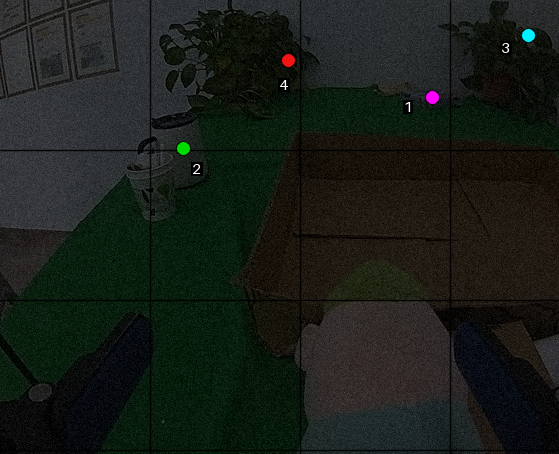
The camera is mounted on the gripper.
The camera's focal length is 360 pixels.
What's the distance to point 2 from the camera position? 21.0 in
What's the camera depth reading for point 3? 32.5 in
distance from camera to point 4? 39.8 in
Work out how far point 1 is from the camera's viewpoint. 41.2 in
